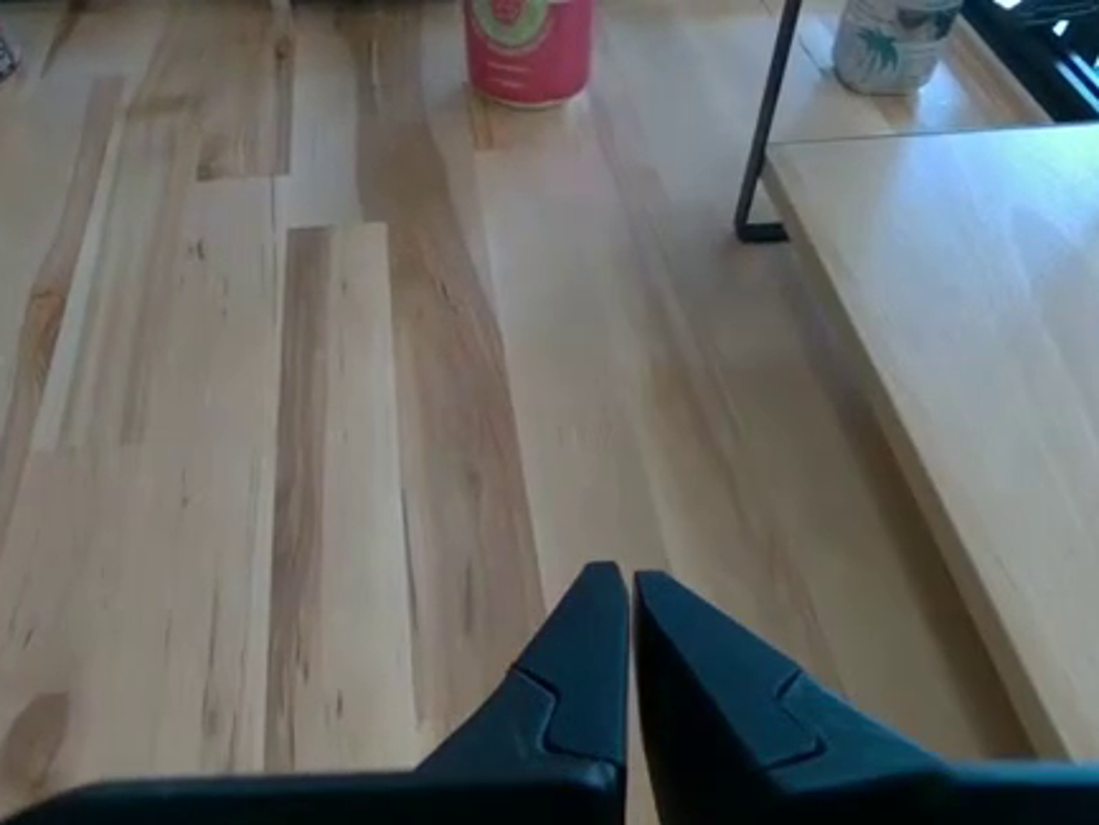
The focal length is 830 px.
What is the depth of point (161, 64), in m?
0.44
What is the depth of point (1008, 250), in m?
0.32
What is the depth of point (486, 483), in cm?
29.7
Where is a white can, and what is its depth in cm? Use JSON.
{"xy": [871, 74], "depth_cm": 44.4}
